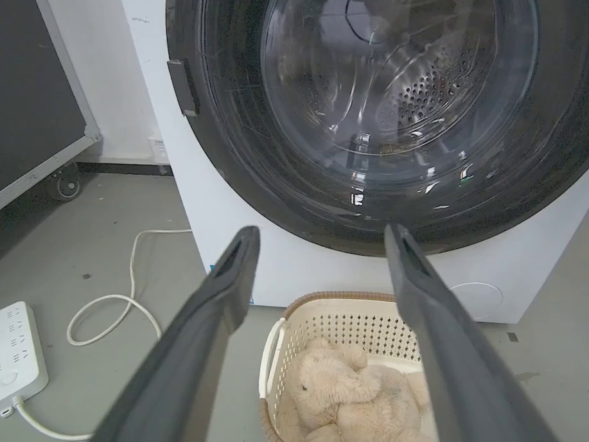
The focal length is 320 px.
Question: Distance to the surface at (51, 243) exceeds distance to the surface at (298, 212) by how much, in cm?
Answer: by 52.1 cm

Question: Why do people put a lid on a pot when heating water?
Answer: A lid keeps heat and steam in, so the water boils sooner.

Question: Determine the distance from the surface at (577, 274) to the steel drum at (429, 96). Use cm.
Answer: It's about 66.1 cm.

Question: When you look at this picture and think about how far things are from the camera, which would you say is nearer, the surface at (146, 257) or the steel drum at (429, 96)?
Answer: The steel drum at (429, 96), it seems.

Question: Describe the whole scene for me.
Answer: A white front-loading washing machine with a dark round door stands on a grey floor, with a cream basket holding a fluffy beige plush toy in front of it. A white power strip and its cord lie on the floor to the left, near a dark panel with a caster wheel. Two dark gripper fingers reach in from the bottom of the view.

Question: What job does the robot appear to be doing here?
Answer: It seems to be handling laundry, likely moving a plush toy between a basket and a washing machine.

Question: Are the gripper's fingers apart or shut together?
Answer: The gripper is open, with its two fingers spread apart.

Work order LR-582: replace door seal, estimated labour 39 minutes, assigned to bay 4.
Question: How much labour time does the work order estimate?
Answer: The estimated labour is 39 minutes.

